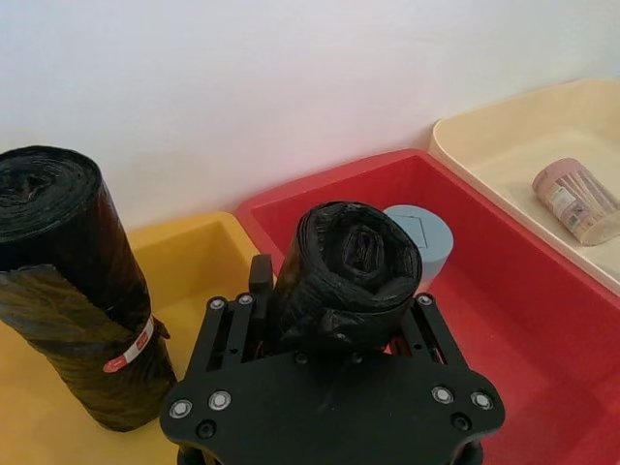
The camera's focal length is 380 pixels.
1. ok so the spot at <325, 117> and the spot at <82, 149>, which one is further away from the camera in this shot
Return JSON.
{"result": "spot at <325, 117>"}
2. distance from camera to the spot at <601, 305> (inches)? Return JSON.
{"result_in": 10.1}
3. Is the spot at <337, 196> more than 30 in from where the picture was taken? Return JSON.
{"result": false}
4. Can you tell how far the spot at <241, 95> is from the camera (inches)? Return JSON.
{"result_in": 8.4}
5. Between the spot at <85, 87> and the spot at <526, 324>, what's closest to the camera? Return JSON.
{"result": "spot at <85, 87>"}
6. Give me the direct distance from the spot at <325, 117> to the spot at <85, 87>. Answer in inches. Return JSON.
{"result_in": 5.9}
